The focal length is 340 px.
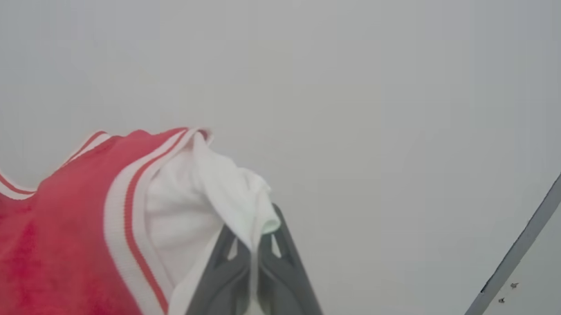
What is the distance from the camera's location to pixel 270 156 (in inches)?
19.63

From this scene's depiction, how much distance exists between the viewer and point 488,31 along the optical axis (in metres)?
0.403

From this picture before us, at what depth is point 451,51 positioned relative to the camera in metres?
0.416

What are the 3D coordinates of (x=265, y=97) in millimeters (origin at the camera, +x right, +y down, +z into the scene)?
(-20, -81, 463)

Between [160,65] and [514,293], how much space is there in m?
0.662

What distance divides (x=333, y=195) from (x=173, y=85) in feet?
0.915

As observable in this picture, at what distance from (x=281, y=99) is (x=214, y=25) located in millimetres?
127

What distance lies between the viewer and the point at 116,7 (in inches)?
15.97

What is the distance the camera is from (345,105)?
1.493ft

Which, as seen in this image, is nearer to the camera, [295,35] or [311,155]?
[295,35]

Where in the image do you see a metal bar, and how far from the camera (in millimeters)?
(560, 184), 481 millimeters

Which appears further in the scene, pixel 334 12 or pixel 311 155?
pixel 311 155

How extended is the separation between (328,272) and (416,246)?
14.3 cm

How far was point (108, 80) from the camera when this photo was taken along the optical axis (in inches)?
17.94

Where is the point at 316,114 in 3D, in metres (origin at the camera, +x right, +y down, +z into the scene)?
(0.047, -0.058, 0.465)

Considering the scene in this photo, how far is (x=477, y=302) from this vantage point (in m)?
0.592

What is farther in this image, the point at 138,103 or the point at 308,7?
the point at 138,103

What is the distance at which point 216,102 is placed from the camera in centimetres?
47.0
